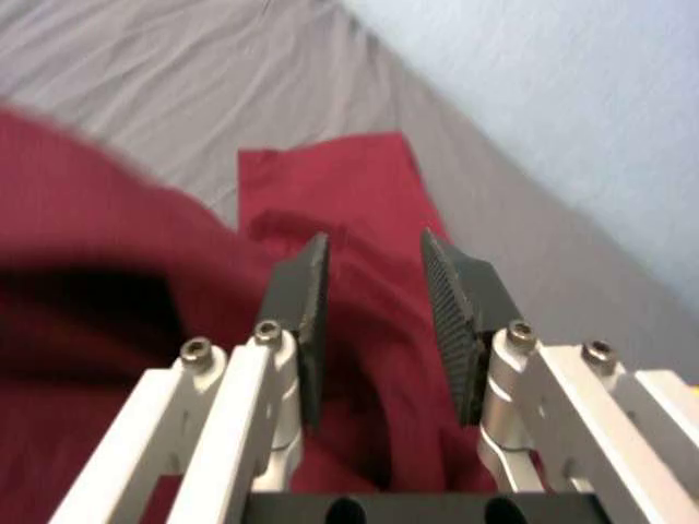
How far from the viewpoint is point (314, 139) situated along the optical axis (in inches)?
16.67

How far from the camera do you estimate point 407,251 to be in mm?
341

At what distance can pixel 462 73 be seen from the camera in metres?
0.508

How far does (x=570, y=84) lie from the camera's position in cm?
41.0

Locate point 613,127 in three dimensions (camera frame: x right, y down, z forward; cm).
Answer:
(30.2, -11.6, 39.5)

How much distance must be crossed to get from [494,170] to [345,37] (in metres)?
0.269

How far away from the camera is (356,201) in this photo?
0.370m

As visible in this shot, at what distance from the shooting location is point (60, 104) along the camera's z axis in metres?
0.421

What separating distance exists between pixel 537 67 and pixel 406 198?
21.9cm

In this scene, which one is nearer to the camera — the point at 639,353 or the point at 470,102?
the point at 639,353

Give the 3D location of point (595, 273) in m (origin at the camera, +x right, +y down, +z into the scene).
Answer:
(0.280, 0.008, 0.392)

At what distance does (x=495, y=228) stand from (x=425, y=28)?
0.269m

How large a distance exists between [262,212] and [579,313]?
1.076 ft

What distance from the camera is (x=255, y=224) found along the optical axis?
1.084ft

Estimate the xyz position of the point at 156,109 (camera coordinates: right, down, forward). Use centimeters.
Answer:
(-22.8, -14.0, 42.7)

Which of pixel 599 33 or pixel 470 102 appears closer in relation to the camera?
pixel 599 33

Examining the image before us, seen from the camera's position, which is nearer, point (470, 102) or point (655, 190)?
point (655, 190)

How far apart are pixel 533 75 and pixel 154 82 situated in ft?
1.555

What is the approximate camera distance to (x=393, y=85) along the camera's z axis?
0.497 metres

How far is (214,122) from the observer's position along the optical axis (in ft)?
1.392

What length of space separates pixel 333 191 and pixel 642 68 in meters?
0.330
